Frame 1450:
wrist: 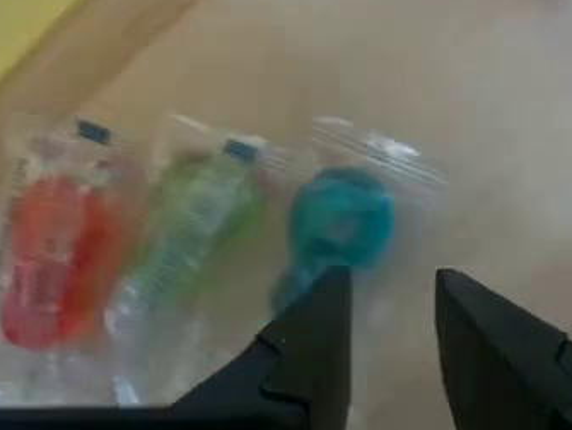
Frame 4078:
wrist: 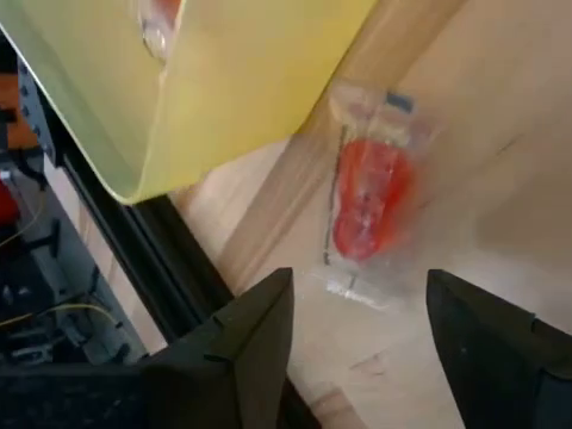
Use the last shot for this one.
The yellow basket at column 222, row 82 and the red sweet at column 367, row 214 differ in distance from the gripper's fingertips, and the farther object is the yellow basket.
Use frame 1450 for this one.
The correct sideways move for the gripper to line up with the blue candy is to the left.
